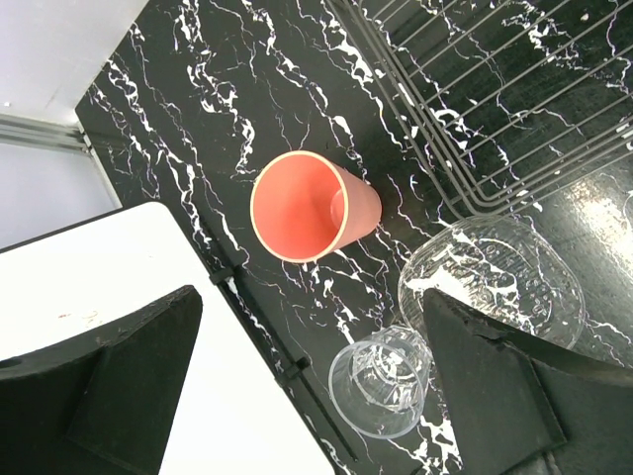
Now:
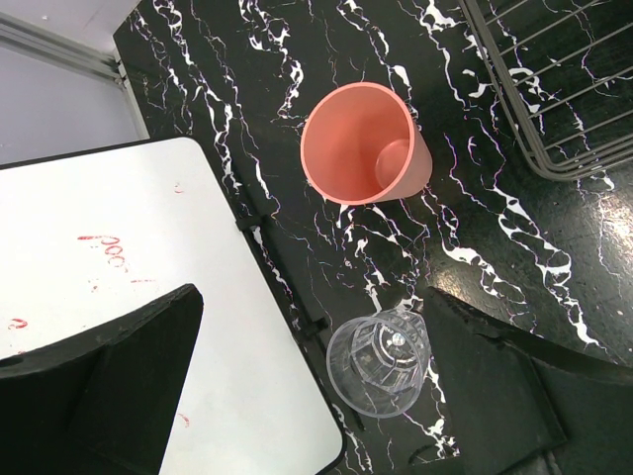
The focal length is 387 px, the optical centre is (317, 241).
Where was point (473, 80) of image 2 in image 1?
[406, 124]
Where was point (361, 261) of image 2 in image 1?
[330, 300]
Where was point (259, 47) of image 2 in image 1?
[211, 109]
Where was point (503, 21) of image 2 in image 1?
[425, 70]
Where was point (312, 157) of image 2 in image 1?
[262, 222]
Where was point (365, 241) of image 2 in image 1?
[331, 281]
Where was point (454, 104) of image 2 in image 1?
[392, 147]
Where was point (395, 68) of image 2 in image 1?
[335, 119]
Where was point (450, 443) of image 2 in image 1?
[436, 464]
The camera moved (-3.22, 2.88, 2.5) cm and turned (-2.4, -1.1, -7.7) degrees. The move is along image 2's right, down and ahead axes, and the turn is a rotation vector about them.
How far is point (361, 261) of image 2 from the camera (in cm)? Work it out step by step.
Match in image 1: (330, 300)
Lens distortion: small
Corrected for the turn = (330, 300) rotated by (2.4, 1.1, 7.7) degrees = (330, 285)
Shift in x = 330 - 361 = -31 px
Pixels from centre = 330 - 317 = 13 px
Depth = (focal length * move right - pixels from centre * move ahead) / shift = (387 * (-3.22) - 13 * 2.5) / (-31) = (-1246.14 - 32.5) / (-31) = -1278.64 / (-31) = 41.2 cm
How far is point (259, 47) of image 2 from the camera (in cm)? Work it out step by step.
Match in image 1: (211, 109)
Lens distortion: small
Corrected for the turn = (211, 109) rotated by (2.4, 1.1, 7.7) degrees = (237, 79)
Shift in y = 79 - 47 = 32 px
Pixels from centre = 79 - 241 = -162 px
Depth = (focal length * move down - pixels from centre * move ahead) / shift = (387 * 2.88 - (-162) * 2.5) / 32 = (1114.56 - (-405)) / 32 = 1519.56 / 32 = 47.5 cm
